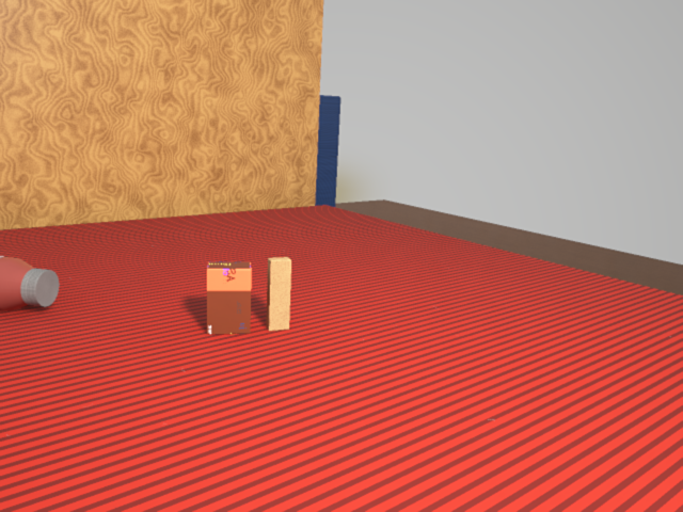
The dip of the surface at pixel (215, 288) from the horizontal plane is 90°.
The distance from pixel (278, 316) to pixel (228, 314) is 1.6 in.
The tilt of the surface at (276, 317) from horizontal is 90°.
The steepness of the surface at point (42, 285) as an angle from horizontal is 88°.
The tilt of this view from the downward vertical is 76°.
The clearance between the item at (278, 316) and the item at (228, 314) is 0.5 in.
